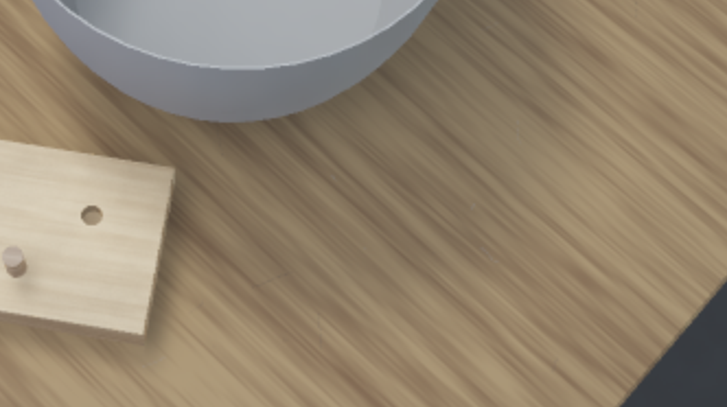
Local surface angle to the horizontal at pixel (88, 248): 0 degrees
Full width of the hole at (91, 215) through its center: 0.01 meters
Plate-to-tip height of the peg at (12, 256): 0.02 meters
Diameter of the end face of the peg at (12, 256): 0.01 meters
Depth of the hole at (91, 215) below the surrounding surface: 0.01 meters
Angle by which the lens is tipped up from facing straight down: 20 degrees
